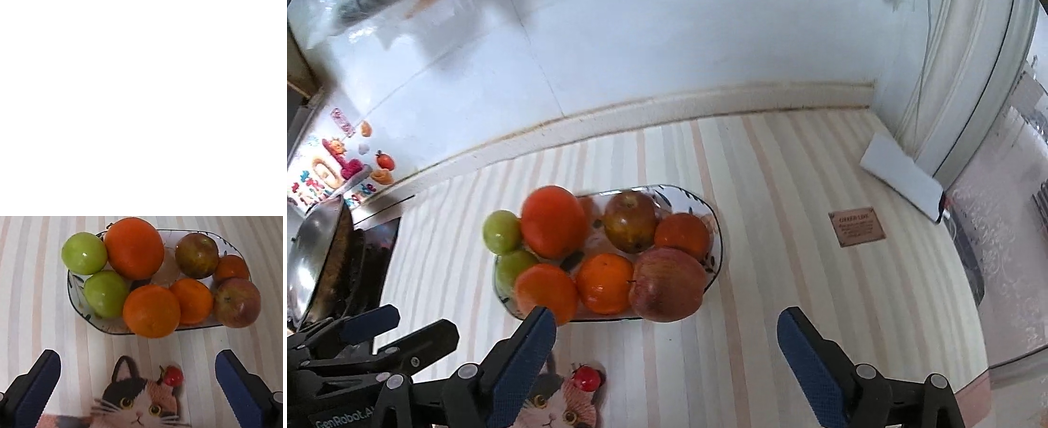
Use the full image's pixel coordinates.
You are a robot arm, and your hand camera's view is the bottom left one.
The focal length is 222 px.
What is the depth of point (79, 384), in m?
0.26
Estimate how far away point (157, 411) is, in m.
0.26
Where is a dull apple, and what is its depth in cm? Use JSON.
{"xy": [196, 255], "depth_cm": 28.3}
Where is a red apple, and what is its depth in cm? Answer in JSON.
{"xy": [237, 301], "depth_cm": 24.4}
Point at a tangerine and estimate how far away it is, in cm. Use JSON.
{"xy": [190, 300], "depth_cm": 26.2}
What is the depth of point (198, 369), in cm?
28.5
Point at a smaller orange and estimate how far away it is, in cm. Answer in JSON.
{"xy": [151, 311], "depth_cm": 22.8}
